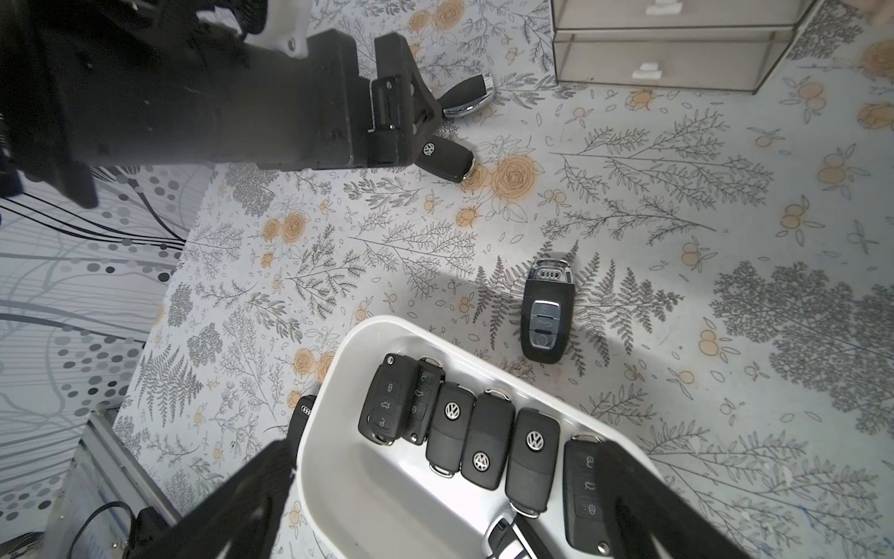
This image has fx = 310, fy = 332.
Question: In the photo, does the Audi key seen at (546, 310) appear to the left of the hand?
Answer: No

Question: Does the TCP fall short of the Audi key seen at (546, 310) after 99mm along its heading?
Answer: Yes

